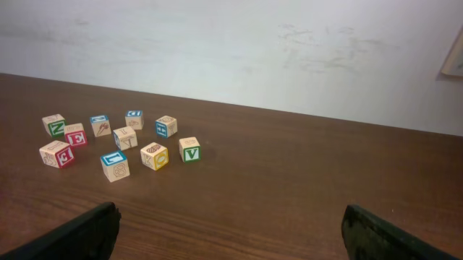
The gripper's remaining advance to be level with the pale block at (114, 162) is 21.7 cm.
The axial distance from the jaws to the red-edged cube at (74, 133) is 29.8 cm.
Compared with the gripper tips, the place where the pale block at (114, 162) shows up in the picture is higher.
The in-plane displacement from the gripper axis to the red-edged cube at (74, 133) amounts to 27.6 cm left and 10.6 cm down.
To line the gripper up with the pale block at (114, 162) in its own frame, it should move 16.9 cm left and 11.5 cm down.
